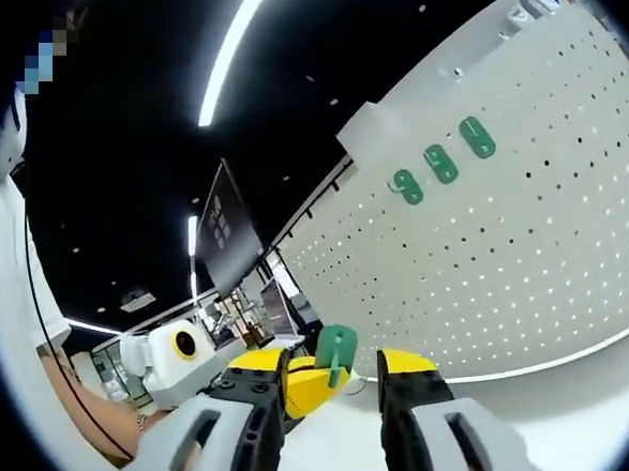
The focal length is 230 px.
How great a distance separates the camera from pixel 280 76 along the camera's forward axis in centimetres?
191.9

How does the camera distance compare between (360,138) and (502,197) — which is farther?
(360,138)

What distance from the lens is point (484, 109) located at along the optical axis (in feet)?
0.49

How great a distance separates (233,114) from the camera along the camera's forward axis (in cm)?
211.8

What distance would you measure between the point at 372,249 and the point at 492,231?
0.17 meters

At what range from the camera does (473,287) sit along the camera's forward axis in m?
0.22

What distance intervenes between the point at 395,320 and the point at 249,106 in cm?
252.5

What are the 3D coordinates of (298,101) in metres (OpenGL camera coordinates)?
(-0.210, 1.586, -2.335)

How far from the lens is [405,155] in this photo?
0.24 meters

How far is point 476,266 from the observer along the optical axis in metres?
0.21

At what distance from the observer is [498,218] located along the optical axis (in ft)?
0.58

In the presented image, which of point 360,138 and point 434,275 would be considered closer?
point 434,275

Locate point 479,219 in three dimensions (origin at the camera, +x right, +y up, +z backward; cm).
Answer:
(17.4, 1.8, -19.4)

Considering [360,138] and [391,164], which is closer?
[391,164]

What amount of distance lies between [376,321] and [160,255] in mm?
4287

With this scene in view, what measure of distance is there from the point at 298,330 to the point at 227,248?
42.9 cm

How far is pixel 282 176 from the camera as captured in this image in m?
3.61
